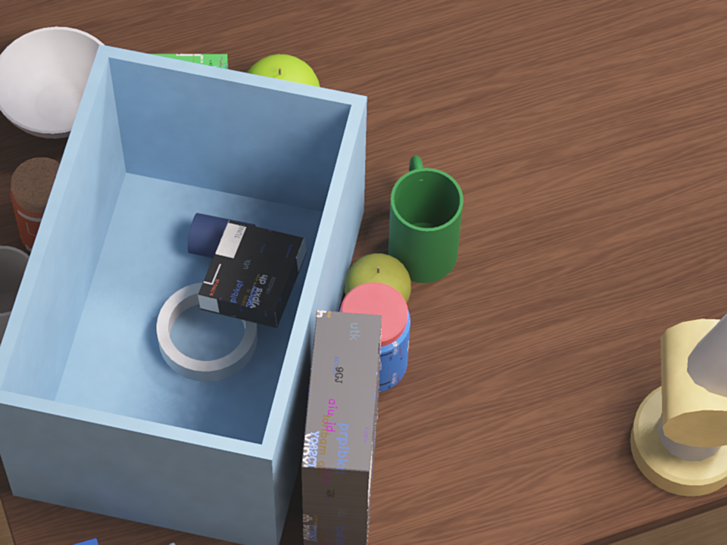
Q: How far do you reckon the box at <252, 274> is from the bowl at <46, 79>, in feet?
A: 1.2 feet.
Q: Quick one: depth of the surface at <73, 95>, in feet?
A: 8.0 feet.
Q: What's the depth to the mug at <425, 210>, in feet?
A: 7.7 feet.
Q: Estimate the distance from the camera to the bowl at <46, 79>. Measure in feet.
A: 8.0 feet.
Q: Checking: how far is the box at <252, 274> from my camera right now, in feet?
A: 7.4 feet.
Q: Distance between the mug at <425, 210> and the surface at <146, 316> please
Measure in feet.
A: 1.0 feet.
